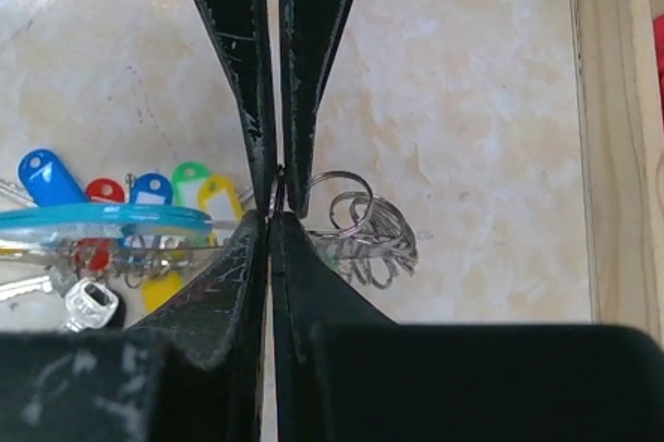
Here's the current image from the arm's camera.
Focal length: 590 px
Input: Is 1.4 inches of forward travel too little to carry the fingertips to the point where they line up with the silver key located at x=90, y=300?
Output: Yes.
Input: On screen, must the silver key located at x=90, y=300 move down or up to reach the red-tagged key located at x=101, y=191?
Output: up
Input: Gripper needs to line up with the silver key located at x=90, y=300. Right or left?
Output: left
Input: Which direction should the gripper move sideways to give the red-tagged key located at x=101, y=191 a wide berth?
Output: right
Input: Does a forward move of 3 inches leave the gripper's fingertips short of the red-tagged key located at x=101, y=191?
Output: Yes.
